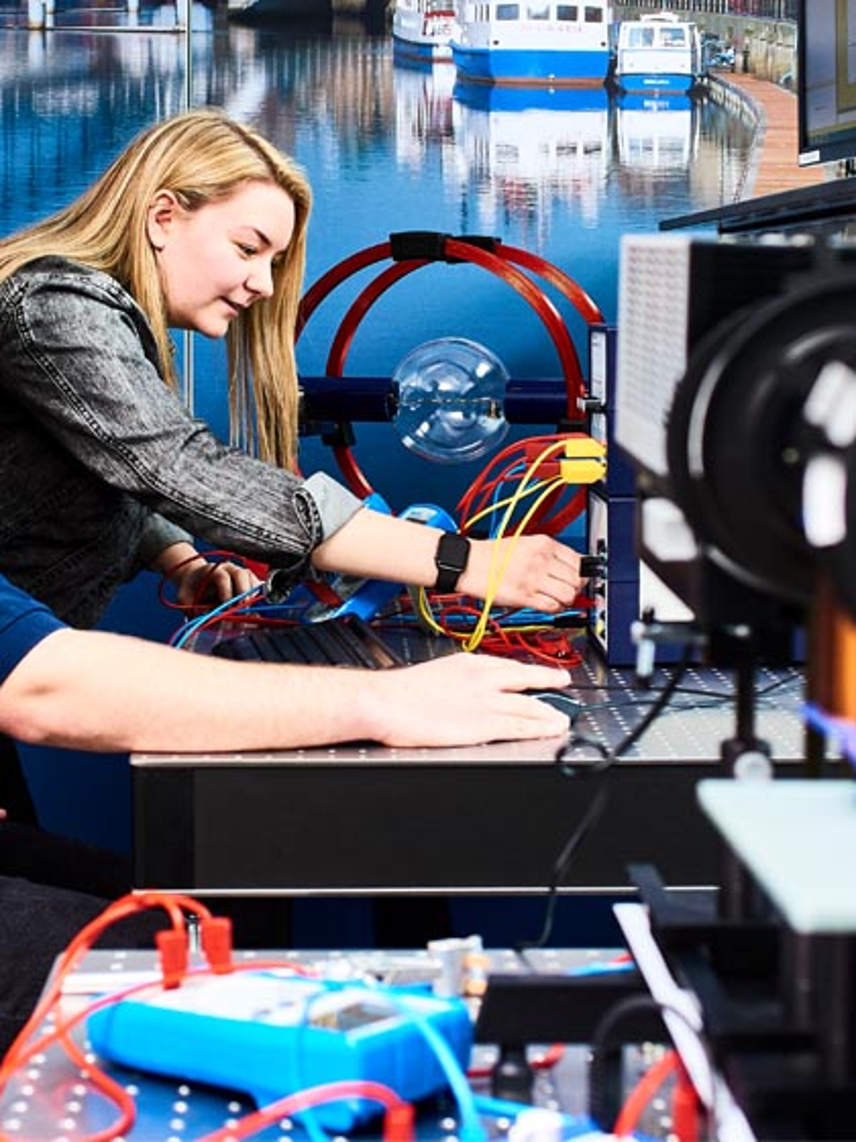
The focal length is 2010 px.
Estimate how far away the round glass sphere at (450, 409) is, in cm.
280.5
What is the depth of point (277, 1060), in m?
1.035
